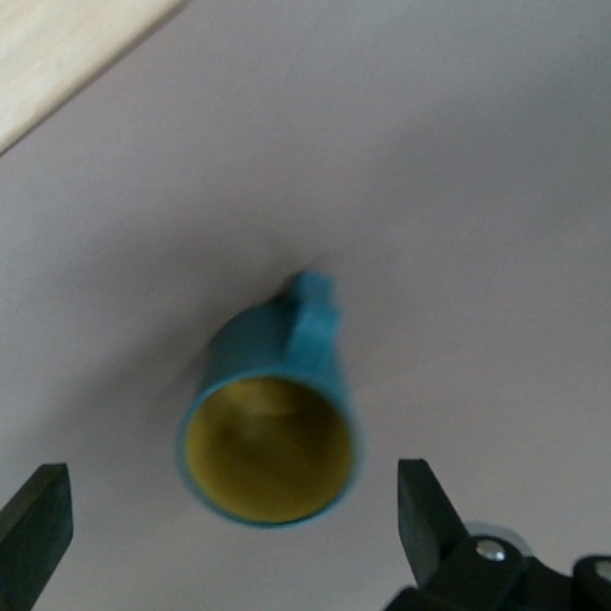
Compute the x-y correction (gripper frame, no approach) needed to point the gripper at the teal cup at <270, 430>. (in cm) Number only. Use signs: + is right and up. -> 1.1, -5.4
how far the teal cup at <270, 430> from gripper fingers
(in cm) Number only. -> 16.7
